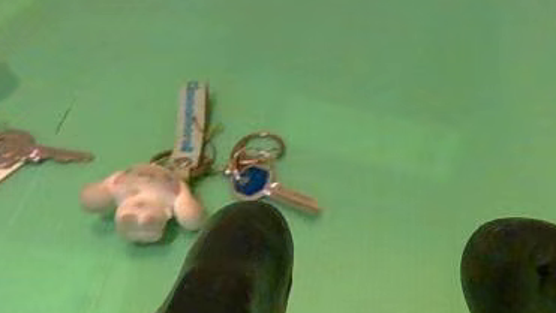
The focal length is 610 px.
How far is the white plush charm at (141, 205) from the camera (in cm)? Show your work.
Actual size ≈ 3.3 cm
Opposite edges: (131, 168), (152, 242)
Size in the image = √((152 - 131)² + (242 - 168)²) = 77 px
Depth = focal length × actual size / size in the image = 610 × 3.3 / 77 = 26.1 cm
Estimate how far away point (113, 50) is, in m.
0.360
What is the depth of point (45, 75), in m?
0.350
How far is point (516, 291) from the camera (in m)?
0.085
